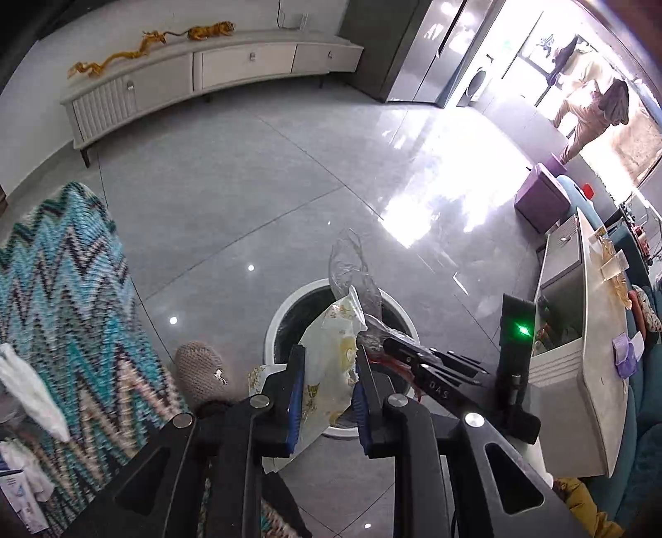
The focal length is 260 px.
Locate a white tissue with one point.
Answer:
(33,393)

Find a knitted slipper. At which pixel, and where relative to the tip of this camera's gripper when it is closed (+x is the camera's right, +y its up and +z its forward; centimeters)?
(203, 373), offset (-25.7, -14.1, 33.5)

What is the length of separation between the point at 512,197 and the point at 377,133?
1052mm

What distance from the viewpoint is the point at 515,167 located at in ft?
5.71

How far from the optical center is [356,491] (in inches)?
18.89

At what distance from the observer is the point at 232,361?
0.56m

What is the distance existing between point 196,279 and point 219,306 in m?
0.10

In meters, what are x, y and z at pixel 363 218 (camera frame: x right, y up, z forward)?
(0.128, 0.243, 0.856)

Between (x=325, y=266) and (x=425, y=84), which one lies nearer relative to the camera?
(x=325, y=266)

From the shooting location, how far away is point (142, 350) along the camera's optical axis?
0.462 feet

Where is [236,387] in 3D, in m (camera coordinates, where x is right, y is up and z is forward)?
(-0.207, -0.227, 0.525)

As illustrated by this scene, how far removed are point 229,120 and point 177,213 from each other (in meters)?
0.64

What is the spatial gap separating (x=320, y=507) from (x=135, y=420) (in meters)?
0.57

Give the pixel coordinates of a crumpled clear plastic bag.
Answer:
(352, 269)

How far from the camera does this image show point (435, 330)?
2.399 ft

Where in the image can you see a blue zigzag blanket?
(70, 290)

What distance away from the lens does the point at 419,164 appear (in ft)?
3.75

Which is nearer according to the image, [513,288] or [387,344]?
[387,344]

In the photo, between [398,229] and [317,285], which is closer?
[317,285]

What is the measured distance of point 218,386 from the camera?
0.46 metres

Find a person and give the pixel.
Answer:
[592,112]

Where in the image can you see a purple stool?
(542, 199)

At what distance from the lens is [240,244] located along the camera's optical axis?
0.70 meters
